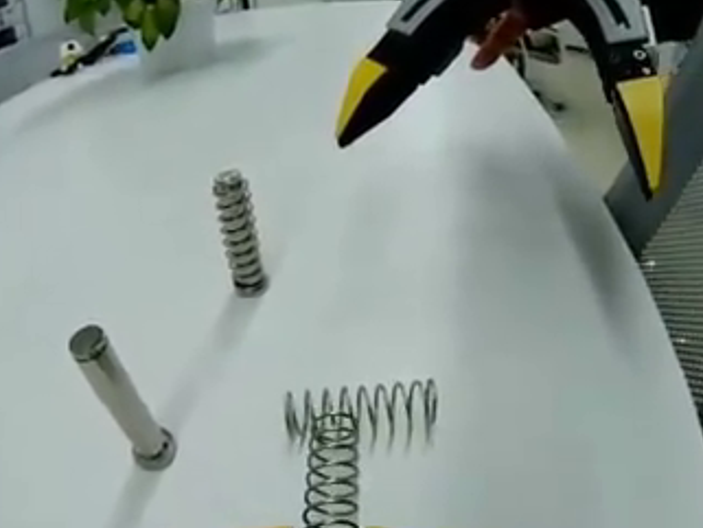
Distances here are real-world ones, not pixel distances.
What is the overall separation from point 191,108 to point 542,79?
11.705ft

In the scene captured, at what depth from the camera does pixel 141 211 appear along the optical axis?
11.60 inches

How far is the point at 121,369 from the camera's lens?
12.1 cm

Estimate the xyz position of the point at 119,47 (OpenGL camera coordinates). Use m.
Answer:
(-0.633, 0.623, -1.075)

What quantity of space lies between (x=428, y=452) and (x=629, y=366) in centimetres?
9.7

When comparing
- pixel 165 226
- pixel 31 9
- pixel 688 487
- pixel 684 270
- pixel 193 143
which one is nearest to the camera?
pixel 688 487

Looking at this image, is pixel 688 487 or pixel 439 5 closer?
pixel 688 487

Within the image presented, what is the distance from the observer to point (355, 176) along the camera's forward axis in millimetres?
308

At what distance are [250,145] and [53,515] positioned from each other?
312 millimetres

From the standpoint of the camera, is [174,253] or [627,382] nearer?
[627,382]

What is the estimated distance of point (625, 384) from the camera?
0.521 feet

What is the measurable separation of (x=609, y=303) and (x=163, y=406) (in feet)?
0.67

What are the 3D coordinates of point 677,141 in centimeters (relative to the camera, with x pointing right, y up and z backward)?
(20.1, 8.2, -22.8)

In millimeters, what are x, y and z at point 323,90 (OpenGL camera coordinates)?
(-31, 193, -491)

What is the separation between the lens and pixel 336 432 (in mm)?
151

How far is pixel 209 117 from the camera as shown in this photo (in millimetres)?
452

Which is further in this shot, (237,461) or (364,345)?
(364,345)

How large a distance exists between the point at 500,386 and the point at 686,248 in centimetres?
15.4

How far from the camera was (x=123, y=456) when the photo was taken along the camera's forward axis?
0.473ft

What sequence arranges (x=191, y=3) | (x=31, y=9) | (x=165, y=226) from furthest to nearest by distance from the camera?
(x=31, y=9), (x=191, y=3), (x=165, y=226)

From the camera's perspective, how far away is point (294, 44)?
78.4 cm

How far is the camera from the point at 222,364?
18.0 centimetres

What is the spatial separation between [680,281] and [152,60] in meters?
0.77
